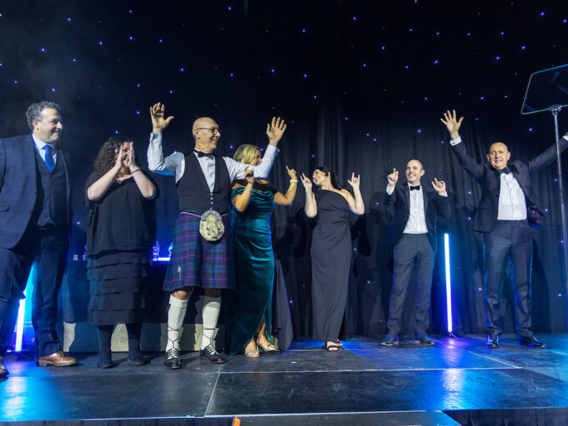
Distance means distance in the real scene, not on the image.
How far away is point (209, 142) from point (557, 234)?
13.4ft

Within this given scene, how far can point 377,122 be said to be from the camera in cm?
483

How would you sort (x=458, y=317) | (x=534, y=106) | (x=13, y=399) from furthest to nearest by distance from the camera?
(x=458, y=317), (x=534, y=106), (x=13, y=399)

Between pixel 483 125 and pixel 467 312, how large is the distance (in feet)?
7.11

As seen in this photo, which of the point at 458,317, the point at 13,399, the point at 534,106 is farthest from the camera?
the point at 458,317

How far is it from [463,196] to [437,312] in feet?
4.43

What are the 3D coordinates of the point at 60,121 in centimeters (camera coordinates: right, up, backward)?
(-170, 70, -330)

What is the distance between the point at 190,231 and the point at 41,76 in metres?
2.78

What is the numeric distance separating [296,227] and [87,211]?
6.98 feet

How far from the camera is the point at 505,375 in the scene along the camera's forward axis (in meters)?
2.65

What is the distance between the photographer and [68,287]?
3691 millimetres

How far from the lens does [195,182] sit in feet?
10.3

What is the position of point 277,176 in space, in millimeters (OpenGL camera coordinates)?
(-71, 401, -4628)

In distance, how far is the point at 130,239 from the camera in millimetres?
3130

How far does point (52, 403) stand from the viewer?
2.19m

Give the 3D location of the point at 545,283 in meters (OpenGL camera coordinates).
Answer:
(2.94, -0.80, -4.72)

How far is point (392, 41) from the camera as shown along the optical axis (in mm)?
4892

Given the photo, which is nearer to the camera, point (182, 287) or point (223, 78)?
point (182, 287)

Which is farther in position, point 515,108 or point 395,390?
point 515,108

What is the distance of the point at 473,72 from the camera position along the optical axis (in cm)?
495

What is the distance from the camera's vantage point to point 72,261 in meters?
3.77

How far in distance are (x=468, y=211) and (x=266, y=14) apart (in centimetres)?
316

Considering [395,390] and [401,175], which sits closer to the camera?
[395,390]
